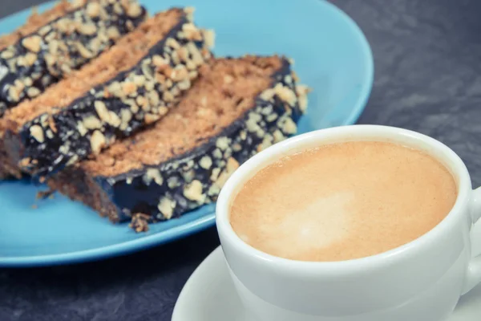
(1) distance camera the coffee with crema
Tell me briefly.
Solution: About 12.4 inches.
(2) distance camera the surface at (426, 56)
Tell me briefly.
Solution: About 21.1 inches.
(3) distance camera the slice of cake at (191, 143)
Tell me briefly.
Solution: About 17.2 inches.
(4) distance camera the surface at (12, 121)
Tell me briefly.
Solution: About 18.1 inches.
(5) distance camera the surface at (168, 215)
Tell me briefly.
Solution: About 16.7 inches.
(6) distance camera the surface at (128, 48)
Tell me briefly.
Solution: About 20.0 inches.
